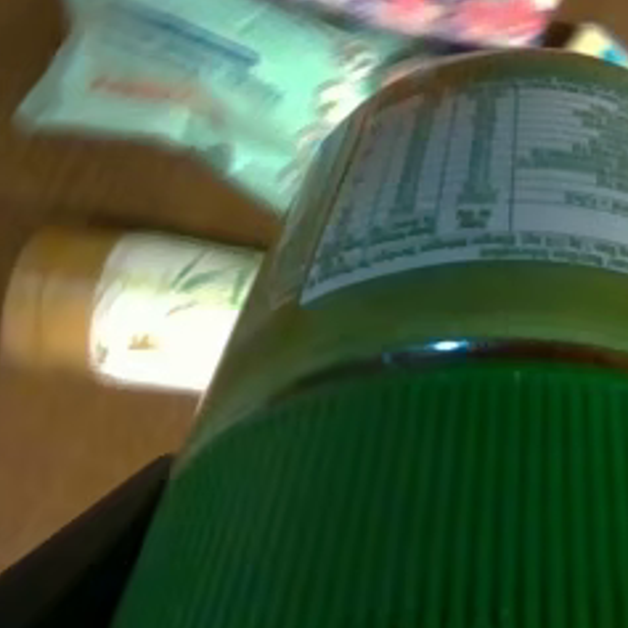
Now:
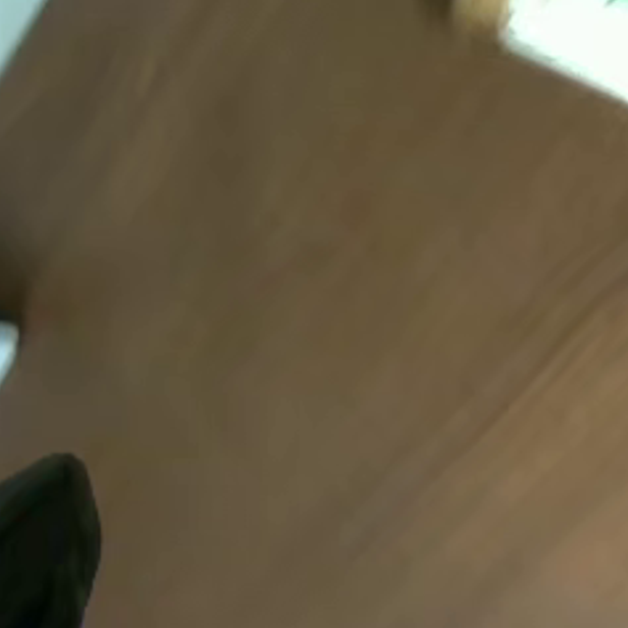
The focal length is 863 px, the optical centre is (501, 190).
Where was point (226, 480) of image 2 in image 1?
out of view
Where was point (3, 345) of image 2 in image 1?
out of view
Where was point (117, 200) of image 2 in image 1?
out of view
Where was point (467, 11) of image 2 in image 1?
[32, 354]
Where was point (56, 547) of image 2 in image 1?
on the gripper
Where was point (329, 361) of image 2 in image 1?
out of view
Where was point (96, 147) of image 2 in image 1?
out of view
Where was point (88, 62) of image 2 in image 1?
out of view
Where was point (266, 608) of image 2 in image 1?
out of view
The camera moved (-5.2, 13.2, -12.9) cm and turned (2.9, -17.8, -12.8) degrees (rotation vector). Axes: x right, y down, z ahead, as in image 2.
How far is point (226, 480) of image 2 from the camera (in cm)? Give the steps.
Match in image 1: out of view, so can't triangulate
Estimated depth ≈ 53.7 cm
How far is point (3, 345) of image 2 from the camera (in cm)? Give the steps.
Match in image 1: out of view, so can't triangulate
Estimated depth ≈ 59.0 cm
